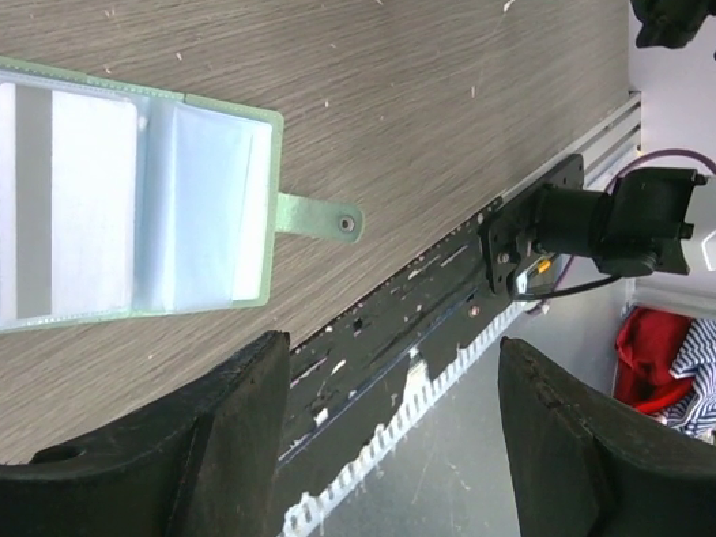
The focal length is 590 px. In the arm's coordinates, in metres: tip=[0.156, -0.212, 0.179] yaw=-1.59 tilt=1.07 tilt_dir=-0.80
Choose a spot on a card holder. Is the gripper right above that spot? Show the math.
Card holder: at (102, 210)
Spot straight below the gripper: (105, 267)
Gap right in the image ≈ 0.001 m
Gap up in the image ≈ 0.023 m
Image right, in the arm's axes = (cos(yaw), sin(yaw)) = (cos(-1.59), sin(-1.59)) = (-0.019, -1.000)
Image up, in the arm's axes = (-sin(yaw), cos(yaw)) = (1.000, -0.019)
Move = gap right · image right + gap up · image up = 0.001 · (-0.019, -1.000) + 0.023 · (1.000, -0.019) = (0.023, -0.001) m
New position = tip + move = (0.156, -0.212) + (0.023, -0.001) = (0.179, -0.213) m
Length of the move = √(0.023² + (-0.001)²) = 0.023 m
Lined up (within 0.02 m)? 0.023 ≥ 0.02, so no
